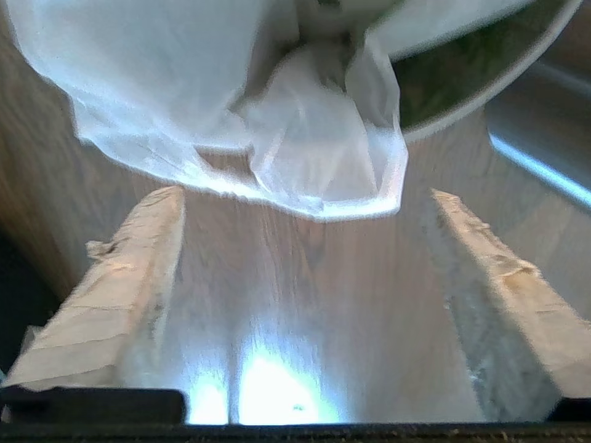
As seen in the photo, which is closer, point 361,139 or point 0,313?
point 361,139

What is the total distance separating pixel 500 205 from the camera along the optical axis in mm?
620

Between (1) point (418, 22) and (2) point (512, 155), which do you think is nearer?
(1) point (418, 22)

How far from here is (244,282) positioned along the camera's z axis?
637 mm

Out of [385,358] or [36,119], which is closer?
[36,119]

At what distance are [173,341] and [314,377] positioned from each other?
29.5 cm

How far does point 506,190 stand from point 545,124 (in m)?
0.18

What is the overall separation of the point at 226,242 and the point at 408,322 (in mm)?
379

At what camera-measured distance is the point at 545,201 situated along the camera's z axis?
24.78 inches

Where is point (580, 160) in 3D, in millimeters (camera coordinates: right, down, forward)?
(278, -60, 405)

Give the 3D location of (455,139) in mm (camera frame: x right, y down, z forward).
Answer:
(212, -109, 544)

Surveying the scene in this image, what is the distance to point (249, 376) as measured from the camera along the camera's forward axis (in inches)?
30.47

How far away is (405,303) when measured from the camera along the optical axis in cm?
71.5

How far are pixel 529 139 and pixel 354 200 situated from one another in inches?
14.78

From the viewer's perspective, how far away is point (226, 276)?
2.054 feet

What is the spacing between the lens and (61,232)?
0.55 meters

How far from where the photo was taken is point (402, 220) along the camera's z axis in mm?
609
